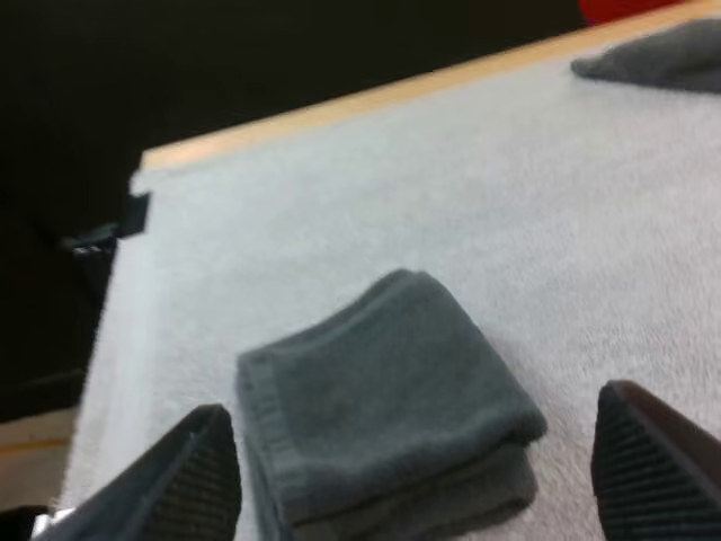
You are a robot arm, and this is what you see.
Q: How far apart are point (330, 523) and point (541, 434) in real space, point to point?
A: 11.6 centimeters
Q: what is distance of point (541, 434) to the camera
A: 35.5 centimeters
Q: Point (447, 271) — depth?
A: 50.3 centimeters
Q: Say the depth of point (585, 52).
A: 67.9 centimeters
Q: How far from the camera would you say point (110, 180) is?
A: 109.5 centimeters
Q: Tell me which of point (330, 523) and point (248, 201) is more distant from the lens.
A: point (248, 201)
